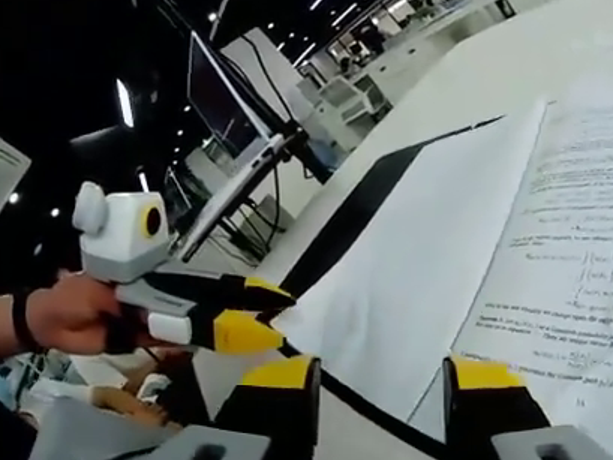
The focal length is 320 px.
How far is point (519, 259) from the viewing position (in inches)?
5.68

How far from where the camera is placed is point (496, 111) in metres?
0.306

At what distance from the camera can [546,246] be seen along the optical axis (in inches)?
5.28

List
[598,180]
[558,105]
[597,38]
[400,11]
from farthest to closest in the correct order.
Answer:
[400,11]
[597,38]
[558,105]
[598,180]

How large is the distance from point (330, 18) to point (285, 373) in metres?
5.765

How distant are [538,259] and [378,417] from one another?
0.414 ft

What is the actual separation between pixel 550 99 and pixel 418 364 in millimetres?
295

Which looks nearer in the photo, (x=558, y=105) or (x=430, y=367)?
(x=430, y=367)

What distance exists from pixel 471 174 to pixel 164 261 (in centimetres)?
28.8

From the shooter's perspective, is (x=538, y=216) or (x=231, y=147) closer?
(x=538, y=216)

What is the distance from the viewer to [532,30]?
43.5cm

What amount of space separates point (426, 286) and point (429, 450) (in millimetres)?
107

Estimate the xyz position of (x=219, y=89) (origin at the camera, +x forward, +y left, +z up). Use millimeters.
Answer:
(513, 165, 245)

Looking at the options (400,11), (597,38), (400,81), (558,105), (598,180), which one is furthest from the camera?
(400,11)

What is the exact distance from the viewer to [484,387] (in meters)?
0.073

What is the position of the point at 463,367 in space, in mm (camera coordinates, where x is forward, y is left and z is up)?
(86, -49, -45)

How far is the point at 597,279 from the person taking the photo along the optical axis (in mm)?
96

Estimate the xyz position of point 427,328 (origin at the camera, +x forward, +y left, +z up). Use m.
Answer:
(0.167, -0.068, -0.058)

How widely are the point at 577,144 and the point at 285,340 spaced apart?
0.993 ft

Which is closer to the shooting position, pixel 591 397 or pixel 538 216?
pixel 591 397

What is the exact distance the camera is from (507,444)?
0.046 metres

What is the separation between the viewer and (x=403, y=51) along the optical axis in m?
2.351

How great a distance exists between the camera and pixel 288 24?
460.3 centimetres
